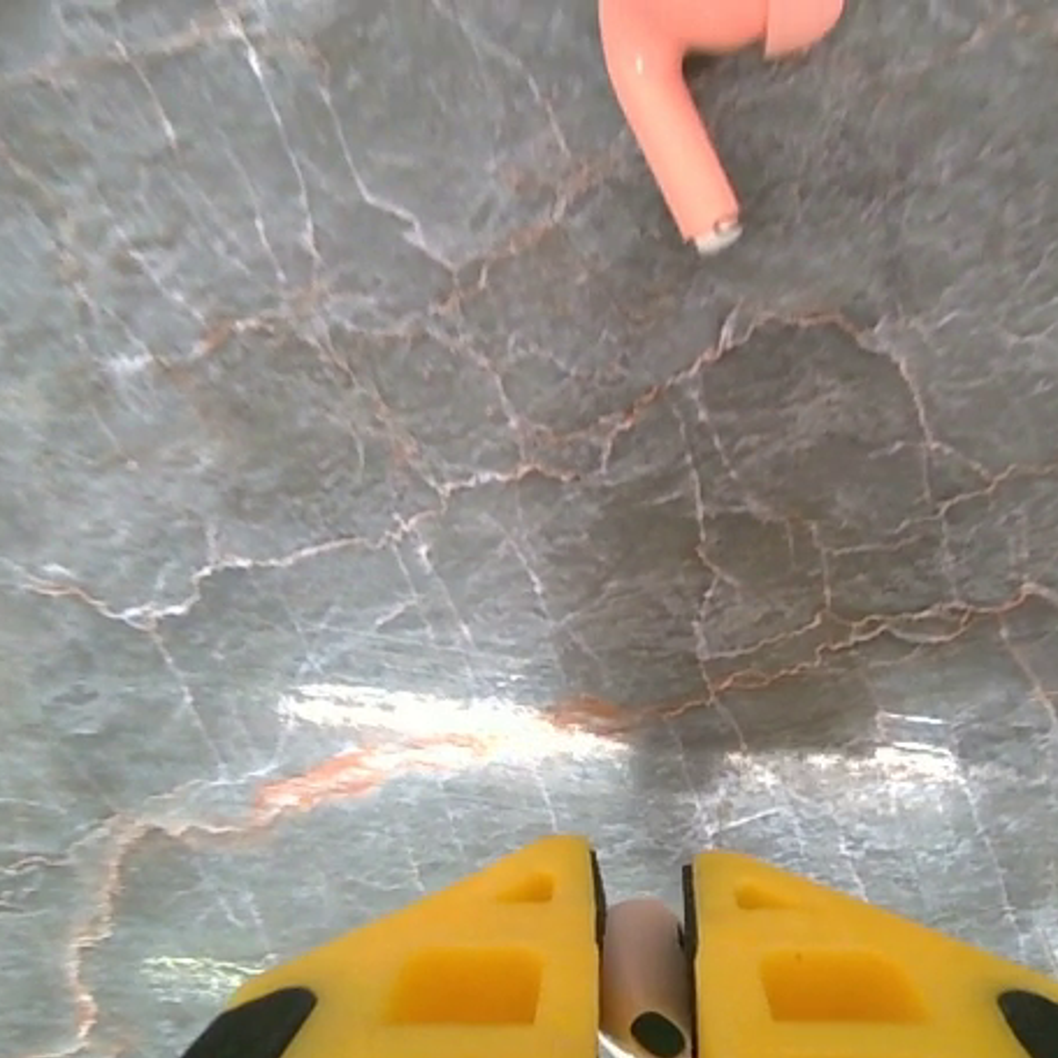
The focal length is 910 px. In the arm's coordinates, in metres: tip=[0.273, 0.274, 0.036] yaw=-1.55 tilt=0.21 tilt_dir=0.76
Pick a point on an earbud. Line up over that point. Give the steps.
Earbud: pixel (646, 994)
Where the gripper would land: (681, 782)
Error right in the image ≈ 0.000 m
Error up in the image ≈ -0.008 m
Image right, in the arm's axes = (cos(yaw), sin(yaw)) = (cos(-1.55), sin(-1.55)) = (0.021, -1.000)
Image up, in the arm's axes = (-sin(yaw), cos(yaw)) = (1.000, 0.021)
Move = error right × image right + error up × image up = 0.000 × (0.021, -1.000) + (-0.008) × (1.000, 0.021) = (-0.008, 0.000) m
New position = tip + move = (0.273, 0.274) + (-0.008, 0.000) = (0.265, 0.274) m
Length of the move = √((-0.008)² + 0.000²) = 0.008 m
Lined up already (within 0.02 m)? 0.008 < 0.02, so yes
